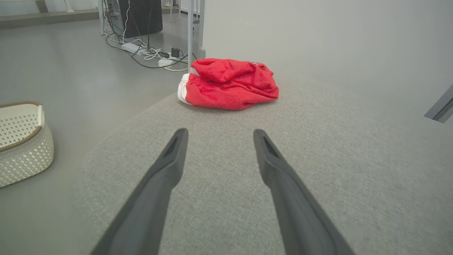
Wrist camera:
**The red garment near 230,84 — real length?
(1) 7 in
(2) 11 in
(3) 20 in
(4) 34 in**
(1) 7 in

